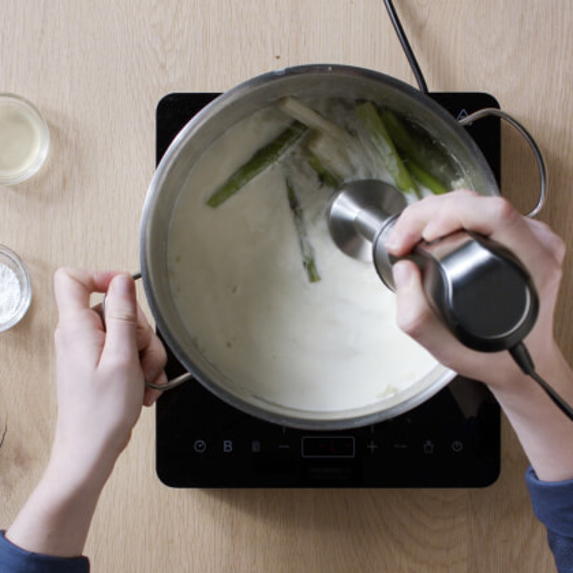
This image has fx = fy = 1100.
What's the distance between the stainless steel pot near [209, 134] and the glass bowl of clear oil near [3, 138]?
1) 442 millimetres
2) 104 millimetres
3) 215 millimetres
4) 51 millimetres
3
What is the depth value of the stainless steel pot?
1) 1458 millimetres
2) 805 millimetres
2
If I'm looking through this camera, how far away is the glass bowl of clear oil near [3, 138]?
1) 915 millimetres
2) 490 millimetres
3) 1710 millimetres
1
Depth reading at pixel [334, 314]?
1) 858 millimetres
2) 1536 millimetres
1
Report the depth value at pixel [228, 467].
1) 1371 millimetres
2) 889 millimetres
2
